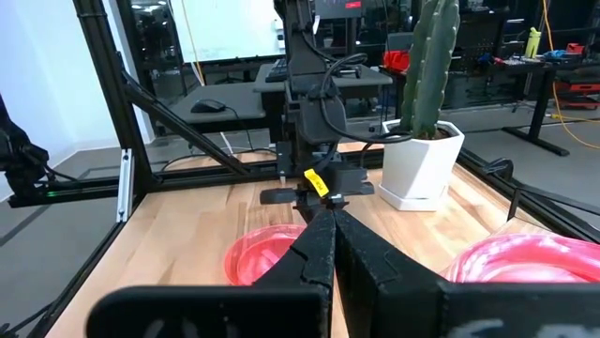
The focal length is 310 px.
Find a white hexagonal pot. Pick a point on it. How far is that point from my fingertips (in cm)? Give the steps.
Where the fingertips would meet: at (336, 221), depth: about 10.9 cm
White hexagonal pot: at (422, 169), depth: about 52.3 cm
Ahead = object depth - fingertip depth = 52.3 - 10.9 = 41.4 cm
Right of the fingertips: about 18.7 cm
Down from the fingertips: about -1.9 cm
Straight-line distance = sqrt(ahead^2 + right^2 + down^2) = sqrt(41.4^2 + 18.7^2 + (-1.9)^2) = 45.5 cm
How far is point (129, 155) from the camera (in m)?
0.65
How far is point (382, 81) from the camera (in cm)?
102.7
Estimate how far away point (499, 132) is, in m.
3.42
